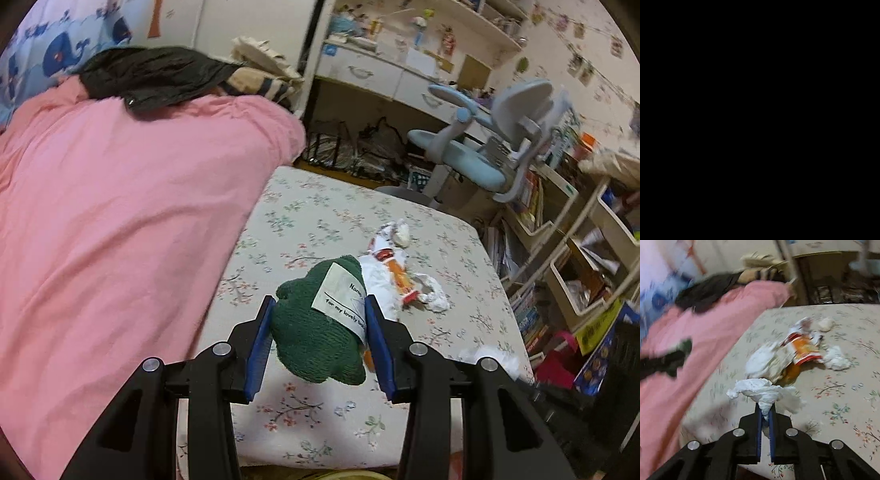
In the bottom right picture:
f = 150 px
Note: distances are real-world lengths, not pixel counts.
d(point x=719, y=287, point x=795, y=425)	88 cm
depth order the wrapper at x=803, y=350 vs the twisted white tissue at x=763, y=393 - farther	The wrapper
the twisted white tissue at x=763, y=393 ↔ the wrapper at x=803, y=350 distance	18 cm
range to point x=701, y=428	25 cm
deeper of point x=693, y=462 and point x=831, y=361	Point x=831, y=361
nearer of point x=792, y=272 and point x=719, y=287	Point x=719, y=287
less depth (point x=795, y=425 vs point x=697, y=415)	Point x=795, y=425
